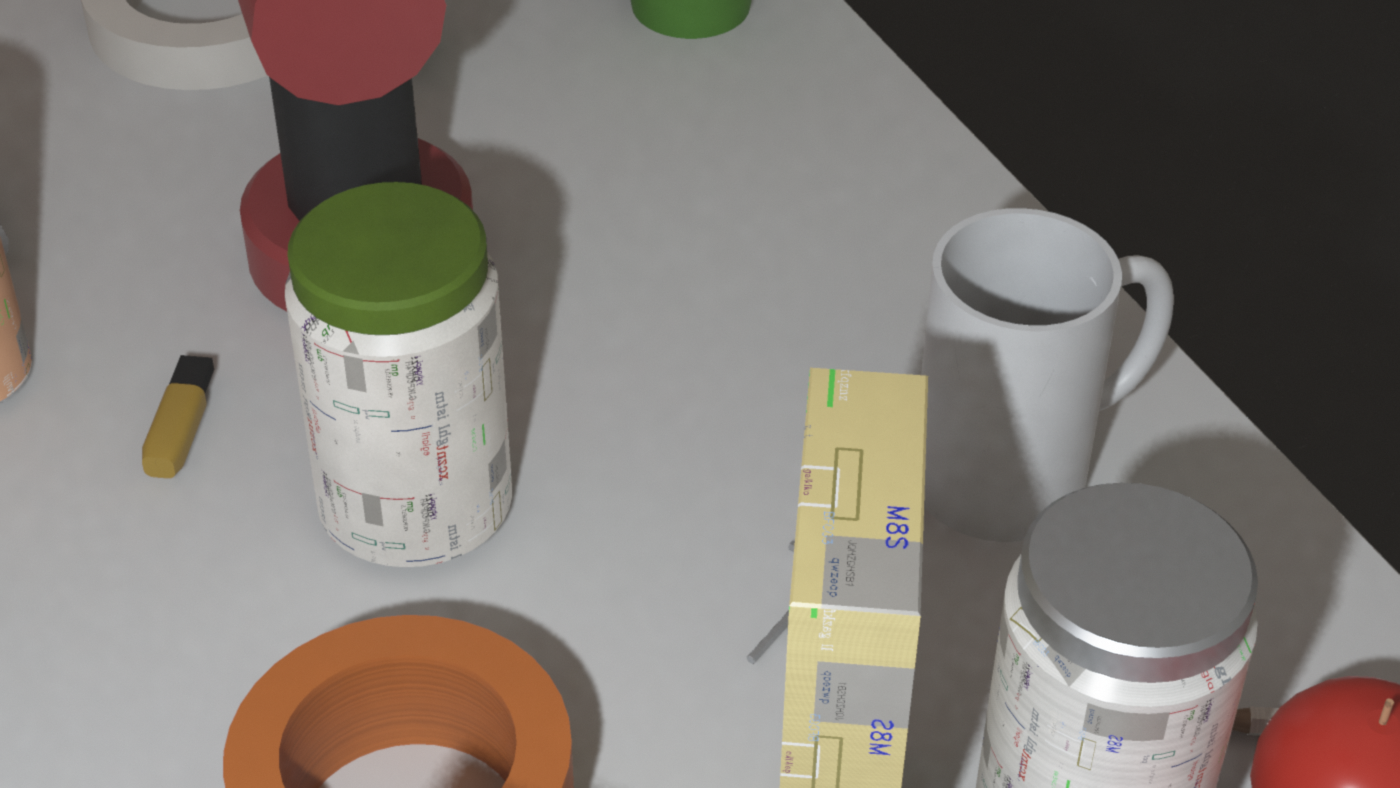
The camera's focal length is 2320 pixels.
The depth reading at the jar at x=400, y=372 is 78.8 cm.
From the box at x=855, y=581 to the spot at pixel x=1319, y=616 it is 29.8 cm.
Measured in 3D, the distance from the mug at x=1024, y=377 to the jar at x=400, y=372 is 21.8 cm.
